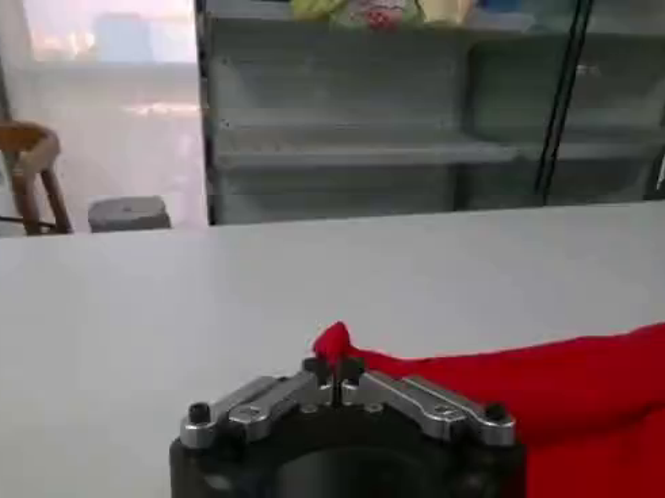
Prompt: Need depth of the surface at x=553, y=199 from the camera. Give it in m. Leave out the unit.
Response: 1.88

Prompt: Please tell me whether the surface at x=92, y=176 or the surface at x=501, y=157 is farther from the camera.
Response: surface at x=92, y=176

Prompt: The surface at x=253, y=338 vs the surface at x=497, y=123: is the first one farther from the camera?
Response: no

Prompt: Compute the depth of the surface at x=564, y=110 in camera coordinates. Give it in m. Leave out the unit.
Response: 1.26

